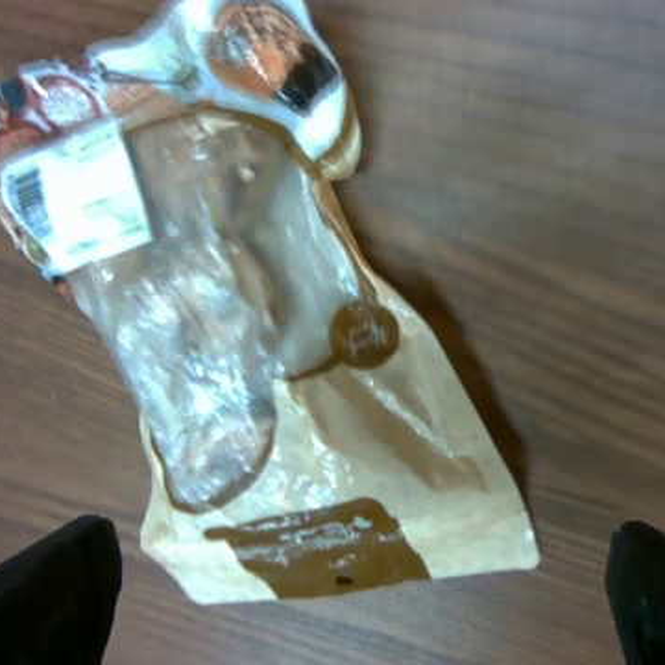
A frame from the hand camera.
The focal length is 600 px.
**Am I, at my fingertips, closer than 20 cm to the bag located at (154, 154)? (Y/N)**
Y

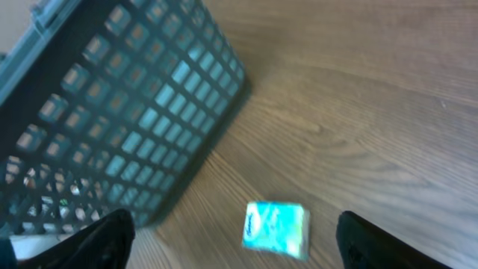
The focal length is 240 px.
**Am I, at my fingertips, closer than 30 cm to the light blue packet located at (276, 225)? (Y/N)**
Y

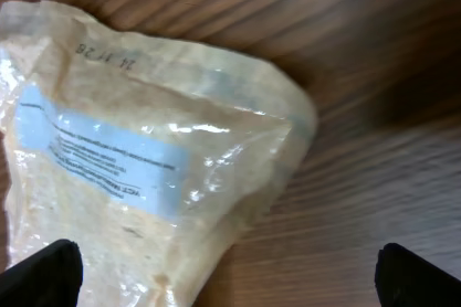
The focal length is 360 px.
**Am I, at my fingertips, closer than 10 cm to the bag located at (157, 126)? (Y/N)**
Y

